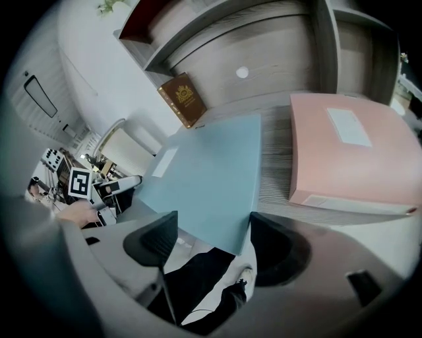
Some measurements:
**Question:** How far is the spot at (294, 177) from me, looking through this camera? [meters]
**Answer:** 0.118

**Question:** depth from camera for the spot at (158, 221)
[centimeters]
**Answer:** 6.0

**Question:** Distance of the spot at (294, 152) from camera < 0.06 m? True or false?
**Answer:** false

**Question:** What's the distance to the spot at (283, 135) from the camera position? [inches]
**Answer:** 7.6

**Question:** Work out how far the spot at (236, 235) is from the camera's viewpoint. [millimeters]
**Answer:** 79

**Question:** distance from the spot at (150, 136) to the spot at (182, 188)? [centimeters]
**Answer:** 125.2

